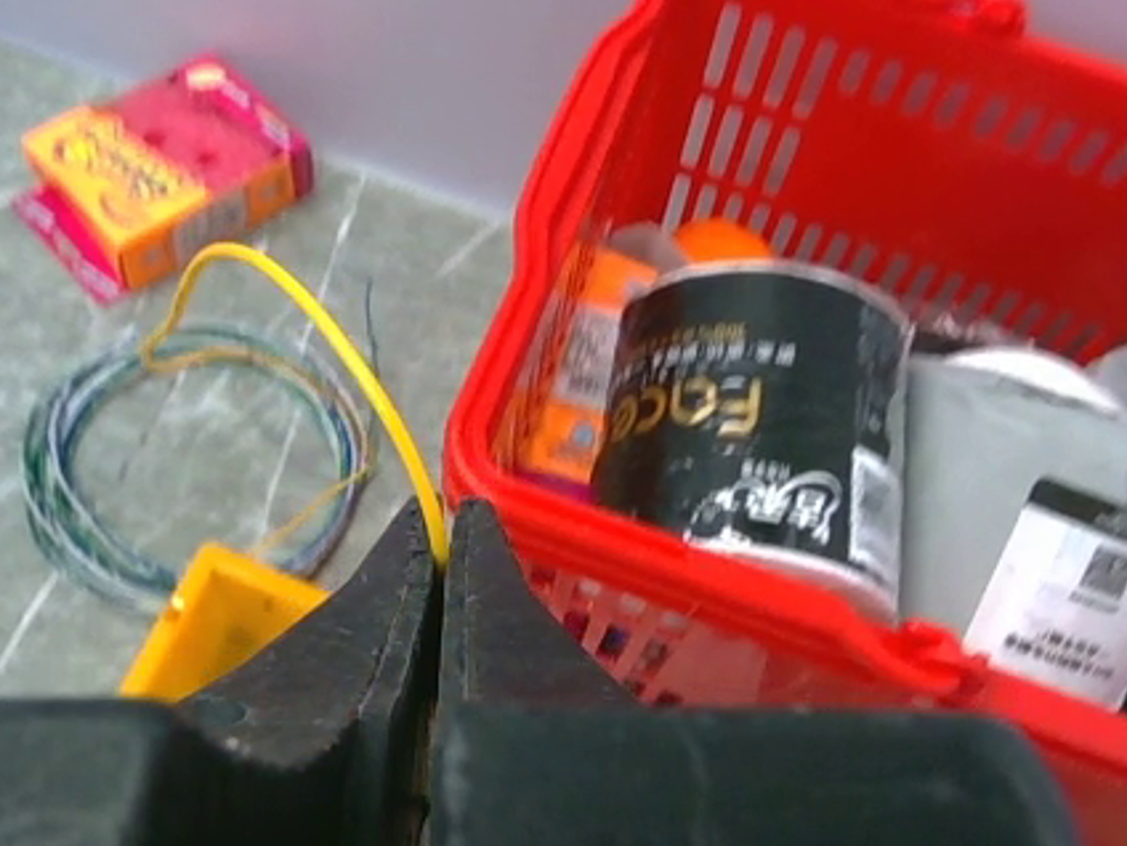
The basket at (851, 107) sits 49.4 cm from the camera.
From one end to the other, the orange box at (160, 171) is roughly 16.0 cm.
The distance of the basket at (851, 107) from the orange box at (160, 171) is about 37.7 cm.
